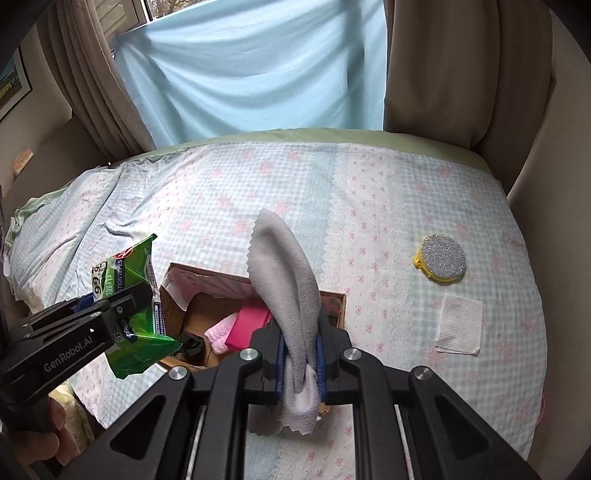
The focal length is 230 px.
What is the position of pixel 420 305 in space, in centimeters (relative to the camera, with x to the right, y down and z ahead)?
(23.0, 11.7, 36.6)

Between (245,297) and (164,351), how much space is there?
26.7 centimetres

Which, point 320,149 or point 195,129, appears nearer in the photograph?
point 320,149

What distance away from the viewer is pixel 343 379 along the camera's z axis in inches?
2.51

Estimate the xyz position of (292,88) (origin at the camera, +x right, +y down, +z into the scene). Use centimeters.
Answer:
(-1.4, -63.7, 81.8)

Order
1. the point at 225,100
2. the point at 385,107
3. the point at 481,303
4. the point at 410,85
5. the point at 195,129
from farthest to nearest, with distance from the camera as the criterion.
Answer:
the point at 195,129 > the point at 225,100 > the point at 385,107 > the point at 410,85 > the point at 481,303

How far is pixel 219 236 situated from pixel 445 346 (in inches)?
20.86

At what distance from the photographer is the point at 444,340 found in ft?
1.030

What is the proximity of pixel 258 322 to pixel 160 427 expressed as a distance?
0.317 m

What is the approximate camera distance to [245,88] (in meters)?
0.841

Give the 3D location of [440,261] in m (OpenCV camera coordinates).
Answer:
(0.281, 0.039, 0.385)

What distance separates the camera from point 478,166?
54.4 cm

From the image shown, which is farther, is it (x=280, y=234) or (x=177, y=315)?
(x=177, y=315)

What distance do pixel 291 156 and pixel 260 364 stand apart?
0.649m

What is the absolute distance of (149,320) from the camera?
142 mm

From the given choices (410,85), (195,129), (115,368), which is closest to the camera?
(115,368)

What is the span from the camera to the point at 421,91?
0.528 meters

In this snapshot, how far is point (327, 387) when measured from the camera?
0.061 m

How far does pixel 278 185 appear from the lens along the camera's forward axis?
0.591 meters

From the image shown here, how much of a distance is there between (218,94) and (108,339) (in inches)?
43.75

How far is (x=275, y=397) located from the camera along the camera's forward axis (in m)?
0.059

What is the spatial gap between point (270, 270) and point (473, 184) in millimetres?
667

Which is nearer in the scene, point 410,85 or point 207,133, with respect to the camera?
point 410,85
